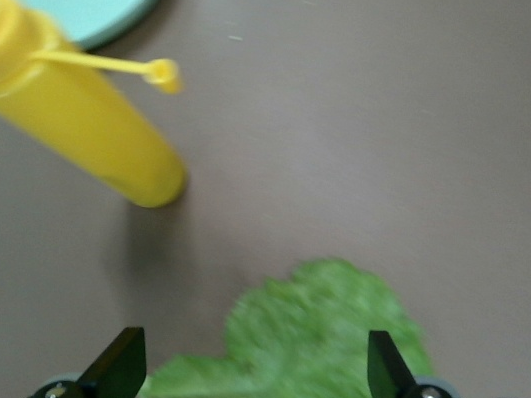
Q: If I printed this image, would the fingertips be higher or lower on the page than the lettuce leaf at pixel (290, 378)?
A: higher
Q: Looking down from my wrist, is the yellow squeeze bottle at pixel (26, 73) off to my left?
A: yes
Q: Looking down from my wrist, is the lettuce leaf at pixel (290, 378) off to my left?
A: no
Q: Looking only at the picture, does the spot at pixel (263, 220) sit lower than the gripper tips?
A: no
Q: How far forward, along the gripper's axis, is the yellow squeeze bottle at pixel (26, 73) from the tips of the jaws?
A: 5 millimeters
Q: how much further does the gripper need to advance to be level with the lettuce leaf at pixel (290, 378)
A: 36 millimeters
